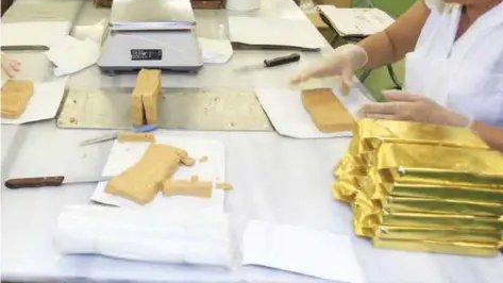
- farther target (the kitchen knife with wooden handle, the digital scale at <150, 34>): digital scale
